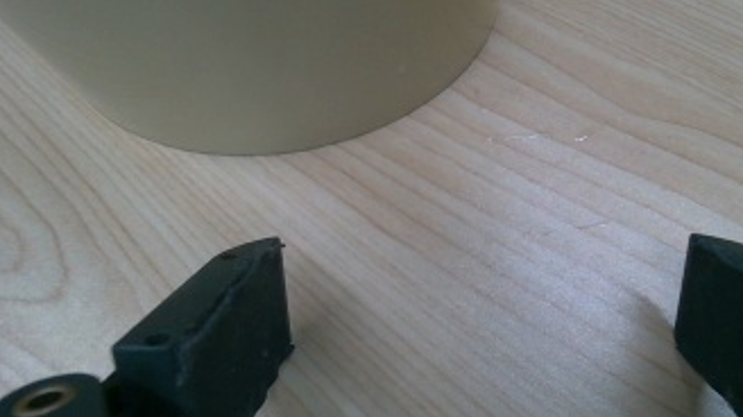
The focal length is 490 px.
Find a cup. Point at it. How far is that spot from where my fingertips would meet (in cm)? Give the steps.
Where the fingertips would meet: at (477, 264), depth ≈ 11.2 cm
Cup: at (236, 53), depth ≈ 9.4 cm
Ahead = object depth − fingertip depth = 9.4 − 11.2 = -1.8 cm
Right of the fingertips ≈ -4.8 cm
Down from the fingertips ≈ -4.2 cm
Distance = √(ahead² + right² + down²) = √((-1.8)² + (-4.8)² + (-4.2)²) = 6.6 cm
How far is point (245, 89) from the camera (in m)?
0.102
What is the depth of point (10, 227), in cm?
11.4
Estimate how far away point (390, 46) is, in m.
0.108
